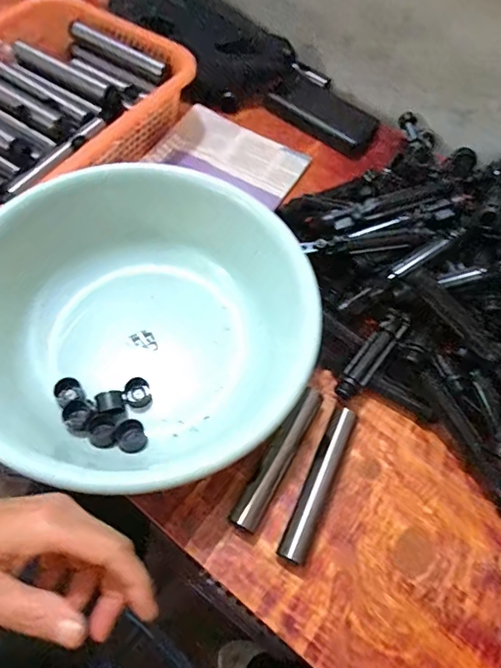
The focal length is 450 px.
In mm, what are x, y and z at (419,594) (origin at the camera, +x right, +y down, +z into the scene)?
(140, 216, 374)

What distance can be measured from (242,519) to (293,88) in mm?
570

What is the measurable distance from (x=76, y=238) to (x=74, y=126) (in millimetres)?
166

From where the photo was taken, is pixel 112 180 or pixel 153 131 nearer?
pixel 112 180

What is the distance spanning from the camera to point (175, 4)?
0.627m

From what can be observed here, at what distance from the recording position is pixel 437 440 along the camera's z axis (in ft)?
1.429

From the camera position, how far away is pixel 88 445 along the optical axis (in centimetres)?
39.7

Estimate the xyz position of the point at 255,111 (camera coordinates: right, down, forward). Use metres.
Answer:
(0.007, -0.316, 0.640)

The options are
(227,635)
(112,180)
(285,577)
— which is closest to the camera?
(285,577)

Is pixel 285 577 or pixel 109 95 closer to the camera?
pixel 285 577

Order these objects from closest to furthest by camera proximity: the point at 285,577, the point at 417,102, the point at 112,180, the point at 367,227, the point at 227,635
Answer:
the point at 285,577 → the point at 112,180 → the point at 367,227 → the point at 417,102 → the point at 227,635

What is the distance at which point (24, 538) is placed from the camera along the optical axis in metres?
0.227

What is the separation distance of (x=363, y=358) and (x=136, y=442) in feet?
0.745

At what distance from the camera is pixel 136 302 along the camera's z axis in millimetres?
472

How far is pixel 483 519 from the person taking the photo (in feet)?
1.344

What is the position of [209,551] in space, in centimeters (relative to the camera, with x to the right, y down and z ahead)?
(-3.4, 18.1, 37.7)

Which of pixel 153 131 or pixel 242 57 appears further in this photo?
pixel 242 57

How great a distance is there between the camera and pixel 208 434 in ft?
1.393

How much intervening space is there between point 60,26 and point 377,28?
399mm

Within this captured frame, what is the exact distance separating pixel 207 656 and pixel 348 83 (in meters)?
0.993

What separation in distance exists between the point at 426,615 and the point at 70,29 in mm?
735

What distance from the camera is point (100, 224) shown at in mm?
443

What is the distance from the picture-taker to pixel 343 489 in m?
0.410
